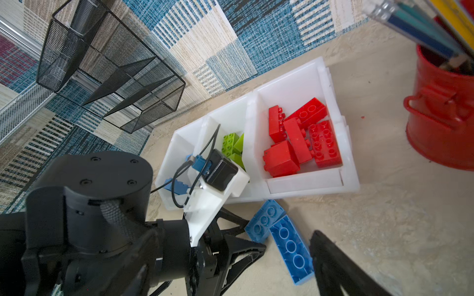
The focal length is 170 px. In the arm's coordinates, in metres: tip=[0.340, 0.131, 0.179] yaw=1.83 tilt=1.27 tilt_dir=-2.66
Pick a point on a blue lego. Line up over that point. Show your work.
Blue lego: at (292, 247)
Where the gripper would land: (315, 273)
Error right in the image ≈ -0.014 m
Error up in the image ≈ 0.024 m
Image right, in the arm's axes = (cos(yaw), sin(yaw)) = (cos(1.83), sin(1.83)) = (-0.256, 0.967)
Image up, in the arm's axes = (-sin(yaw), cos(yaw)) = (-0.967, -0.256)
Move = error right × image right + error up × image up = -0.014 × (-0.256, 0.967) + 0.024 × (-0.967, -0.256) = (-0.020, -0.020) m
Target = tip + move = (0.340, 0.131) + (-0.020, -0.020) = (0.320, 0.111) m
Length of the move = √((-0.020)² + (-0.020)²) = 0.028 m
Lined up before the move (within 0.02 m)? 0.028 ≥ 0.02, so no
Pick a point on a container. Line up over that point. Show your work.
Container: at (428, 137)
Where the gripper would land: (315, 273)
Error right in the image ≈ 0.151 m
Error up in the image ≈ 0.089 m
Image right, in the arm's axes = (cos(yaw), sin(yaw)) = (cos(1.83), sin(1.83)) = (-0.256, 0.967)
Image up, in the arm's axes = (-sin(yaw), cos(yaw)) = (-0.967, -0.256)
Move = error right × image right + error up × image up = 0.151 × (-0.256, 0.967) + 0.089 × (-0.967, -0.256) = (-0.125, 0.123) m
Target = tip + move = (0.340, 0.131) + (-0.125, 0.123) = (0.215, 0.254) m
Length of the move = √((-0.125)² + 0.123²) = 0.175 m
Lined up before the move (within 0.02 m)? 0.175 ≥ 0.02, so no
